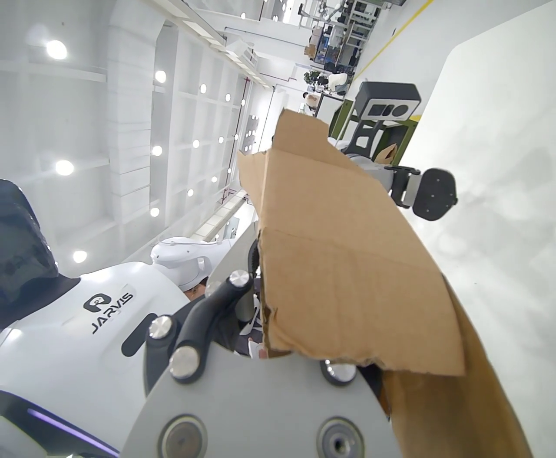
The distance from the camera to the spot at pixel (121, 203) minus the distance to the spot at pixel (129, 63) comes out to 0.67 metres.
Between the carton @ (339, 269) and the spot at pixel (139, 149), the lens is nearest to the carton @ (339, 269).
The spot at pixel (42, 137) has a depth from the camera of 2.87 metres.
